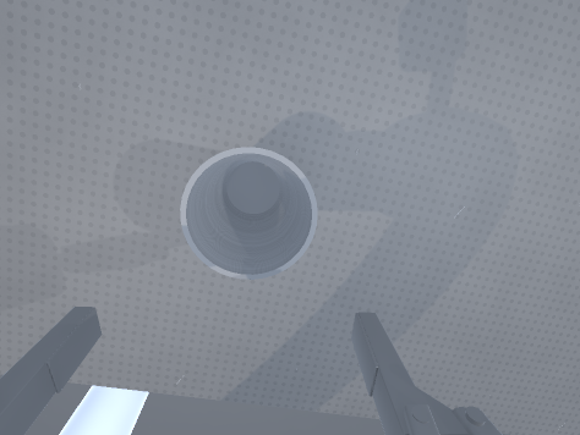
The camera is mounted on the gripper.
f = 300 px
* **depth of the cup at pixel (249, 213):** 26 cm
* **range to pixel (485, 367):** 33 cm
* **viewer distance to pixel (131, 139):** 23 cm
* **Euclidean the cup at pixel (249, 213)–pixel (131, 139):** 11 cm
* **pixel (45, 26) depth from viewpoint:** 21 cm
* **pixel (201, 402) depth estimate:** 103 cm
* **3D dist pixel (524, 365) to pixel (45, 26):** 54 cm
